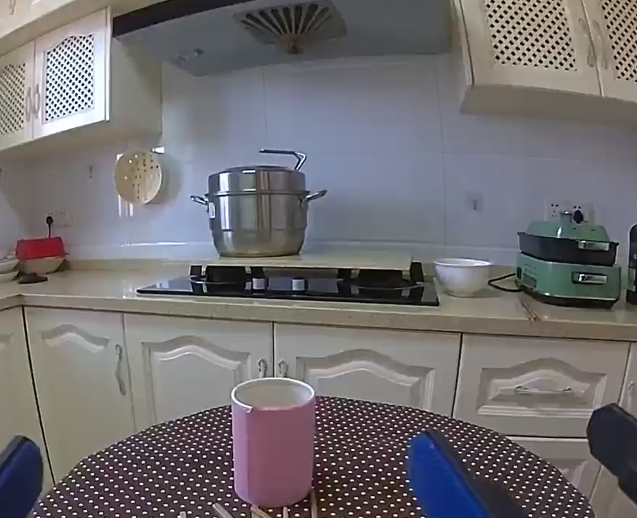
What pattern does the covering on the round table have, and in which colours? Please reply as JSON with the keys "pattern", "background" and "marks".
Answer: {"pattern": "polka dots", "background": "dark brown", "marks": "white"}
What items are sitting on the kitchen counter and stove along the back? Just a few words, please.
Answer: Metal pot, white bowl, green appliance, red item
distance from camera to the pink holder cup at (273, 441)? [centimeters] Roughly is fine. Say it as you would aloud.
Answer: Thirty-eight centimetres.
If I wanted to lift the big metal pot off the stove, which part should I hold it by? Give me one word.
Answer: Handles
